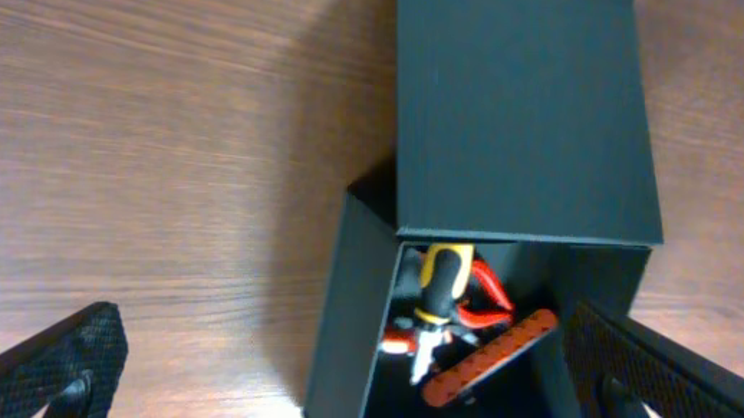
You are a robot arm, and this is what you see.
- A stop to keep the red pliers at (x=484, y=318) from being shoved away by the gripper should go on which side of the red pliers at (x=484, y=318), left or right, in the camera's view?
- Right
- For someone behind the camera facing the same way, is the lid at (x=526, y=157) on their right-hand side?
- Yes
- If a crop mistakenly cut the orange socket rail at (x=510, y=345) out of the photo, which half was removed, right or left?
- Right
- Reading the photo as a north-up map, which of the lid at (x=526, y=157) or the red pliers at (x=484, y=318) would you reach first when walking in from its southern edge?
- The red pliers
